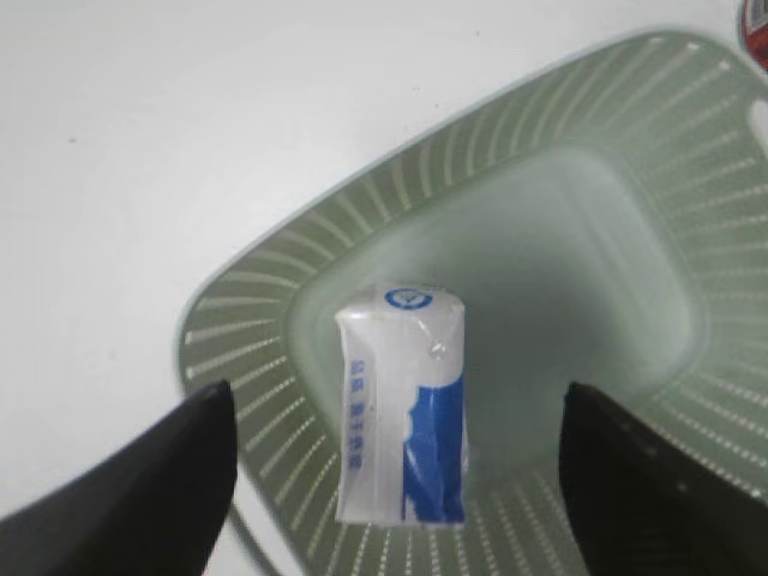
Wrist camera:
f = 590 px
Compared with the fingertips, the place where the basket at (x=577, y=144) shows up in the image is higher.
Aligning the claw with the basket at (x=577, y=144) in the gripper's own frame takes 3.2 inches right and 1.3 inches up.
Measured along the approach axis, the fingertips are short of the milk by 1.8 inches.
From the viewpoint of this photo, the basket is 10.5 inches away.
